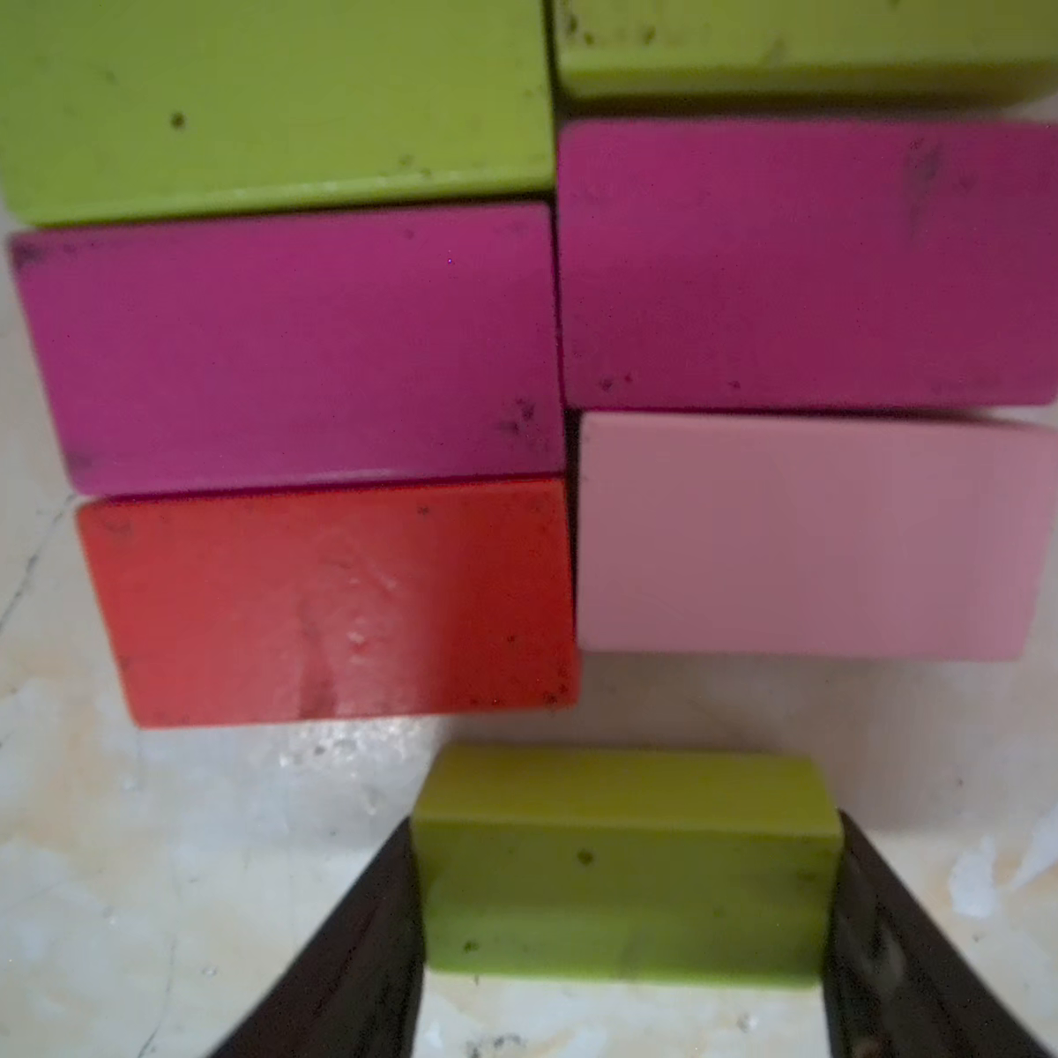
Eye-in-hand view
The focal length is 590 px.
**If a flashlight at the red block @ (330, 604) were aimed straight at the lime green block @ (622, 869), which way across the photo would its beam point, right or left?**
Right

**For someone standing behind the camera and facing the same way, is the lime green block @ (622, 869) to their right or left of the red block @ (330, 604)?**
Right

